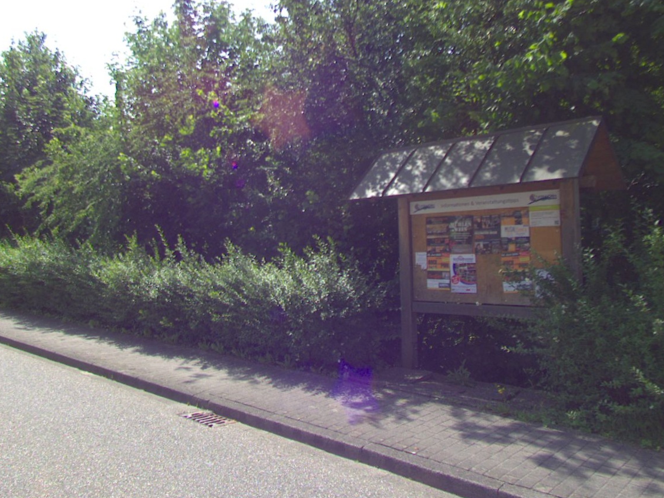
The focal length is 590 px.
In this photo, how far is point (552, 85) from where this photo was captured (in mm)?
6496

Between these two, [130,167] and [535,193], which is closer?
[535,193]

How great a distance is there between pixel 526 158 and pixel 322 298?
2505 millimetres

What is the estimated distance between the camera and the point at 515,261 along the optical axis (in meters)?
6.53

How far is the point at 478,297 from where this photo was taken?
6.76 m

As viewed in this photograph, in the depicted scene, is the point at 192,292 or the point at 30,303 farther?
the point at 30,303

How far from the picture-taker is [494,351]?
2033cm

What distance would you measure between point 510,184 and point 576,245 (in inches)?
37.5

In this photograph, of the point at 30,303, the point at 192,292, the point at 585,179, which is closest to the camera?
the point at 585,179

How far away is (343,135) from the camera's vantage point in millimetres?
9160

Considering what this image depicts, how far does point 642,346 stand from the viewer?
498 cm

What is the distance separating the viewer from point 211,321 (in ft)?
24.8

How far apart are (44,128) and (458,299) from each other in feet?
45.6

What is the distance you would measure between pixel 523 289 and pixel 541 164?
1.32m

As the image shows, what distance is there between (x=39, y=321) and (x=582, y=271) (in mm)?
9548

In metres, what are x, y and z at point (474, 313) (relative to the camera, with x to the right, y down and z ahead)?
(1.53, 0.68, 6.77)

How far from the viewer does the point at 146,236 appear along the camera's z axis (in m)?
12.2

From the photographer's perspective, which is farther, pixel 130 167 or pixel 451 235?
pixel 130 167

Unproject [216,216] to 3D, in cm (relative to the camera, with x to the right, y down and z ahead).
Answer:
(-214, -57, 1059)

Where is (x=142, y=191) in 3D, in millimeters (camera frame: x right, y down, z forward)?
(-3676, -1089, 11006)

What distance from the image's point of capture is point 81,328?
9.94 metres

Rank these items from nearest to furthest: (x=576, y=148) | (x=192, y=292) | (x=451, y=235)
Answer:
(x=576, y=148) < (x=451, y=235) < (x=192, y=292)

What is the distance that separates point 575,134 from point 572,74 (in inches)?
30.7
